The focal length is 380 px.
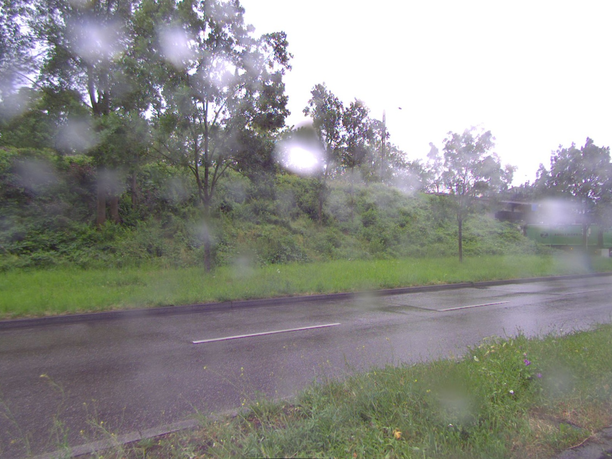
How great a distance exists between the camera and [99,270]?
13068mm

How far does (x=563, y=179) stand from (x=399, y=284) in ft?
78.8

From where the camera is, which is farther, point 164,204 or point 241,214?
point 241,214

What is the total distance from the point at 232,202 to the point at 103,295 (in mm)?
13377

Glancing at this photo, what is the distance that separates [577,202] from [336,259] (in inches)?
885

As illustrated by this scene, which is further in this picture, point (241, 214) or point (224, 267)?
point (241, 214)

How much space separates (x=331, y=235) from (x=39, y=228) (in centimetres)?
1396

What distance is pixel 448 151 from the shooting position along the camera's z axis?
20467 millimetres

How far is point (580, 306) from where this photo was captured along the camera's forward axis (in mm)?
9539

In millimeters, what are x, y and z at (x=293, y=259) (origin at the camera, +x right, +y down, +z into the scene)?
(-570, 1301, 17103)

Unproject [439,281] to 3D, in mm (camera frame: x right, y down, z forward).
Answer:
(4907, 1863, 14161)

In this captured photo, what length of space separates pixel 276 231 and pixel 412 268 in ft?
25.6

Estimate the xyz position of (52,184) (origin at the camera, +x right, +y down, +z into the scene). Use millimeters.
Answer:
(-12075, -2042, 17381)

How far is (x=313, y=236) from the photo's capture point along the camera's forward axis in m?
21.8

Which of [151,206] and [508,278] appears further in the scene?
[151,206]

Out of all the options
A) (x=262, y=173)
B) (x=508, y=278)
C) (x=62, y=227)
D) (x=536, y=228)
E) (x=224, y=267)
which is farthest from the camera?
(x=536, y=228)

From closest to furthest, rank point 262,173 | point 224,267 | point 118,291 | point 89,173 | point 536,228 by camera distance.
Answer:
point 118,291
point 262,173
point 224,267
point 89,173
point 536,228

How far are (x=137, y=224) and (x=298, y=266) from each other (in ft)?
26.5

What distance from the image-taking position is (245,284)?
11662mm

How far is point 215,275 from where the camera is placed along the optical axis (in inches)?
506

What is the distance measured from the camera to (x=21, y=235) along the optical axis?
14405 mm

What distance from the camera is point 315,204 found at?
2464 cm

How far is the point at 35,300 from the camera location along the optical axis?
786 cm
